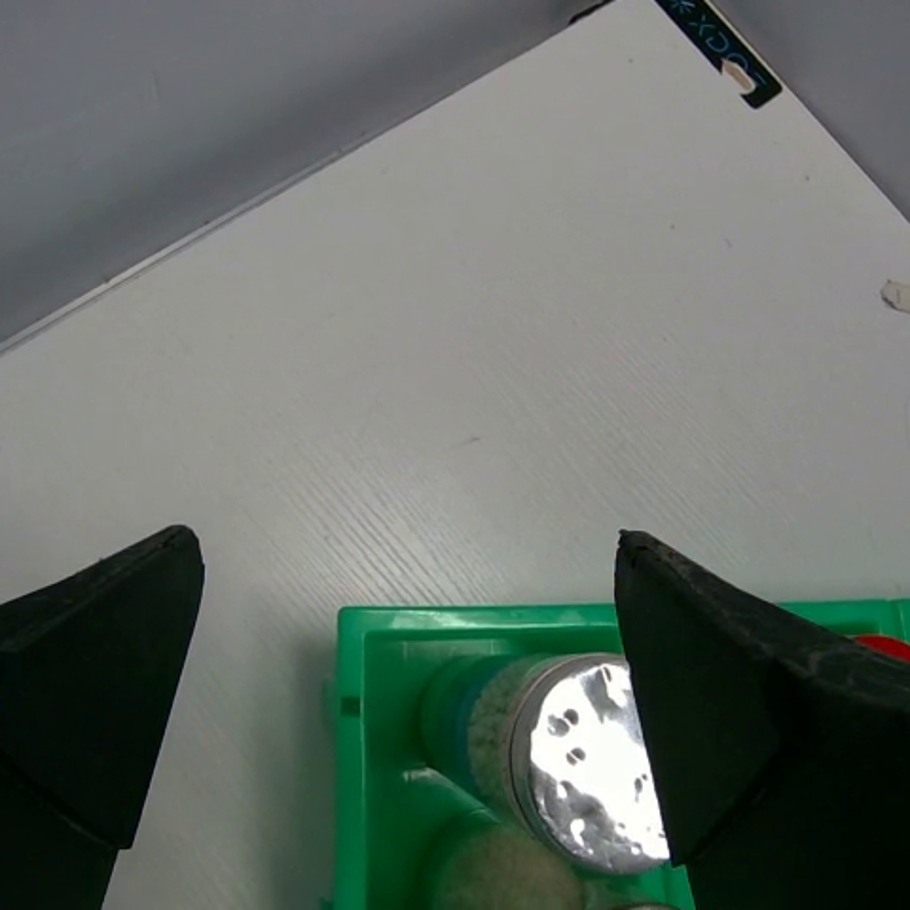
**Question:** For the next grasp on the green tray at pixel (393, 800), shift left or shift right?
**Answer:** Left

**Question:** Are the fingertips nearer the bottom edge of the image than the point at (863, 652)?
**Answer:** No

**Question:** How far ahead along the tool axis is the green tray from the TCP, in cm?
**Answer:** 1.0 centimeters

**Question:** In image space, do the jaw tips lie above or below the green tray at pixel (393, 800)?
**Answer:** Above

